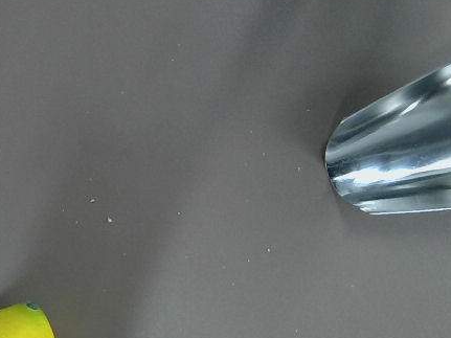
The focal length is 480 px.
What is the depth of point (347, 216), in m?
0.348
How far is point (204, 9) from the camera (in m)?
0.355
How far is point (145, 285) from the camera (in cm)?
35.6
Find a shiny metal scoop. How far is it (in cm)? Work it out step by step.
Pixel: (414, 152)
Edge pixels: (408, 84), (416, 212)
Size in pixels = sqrt((416 - 408)^2 + (212 - 84)^2) = 128 px
Real size ≈ 8.8 cm
Depth = focal length * real size / size in pixels = 480 * 8.8 / 128 = 33.0 cm
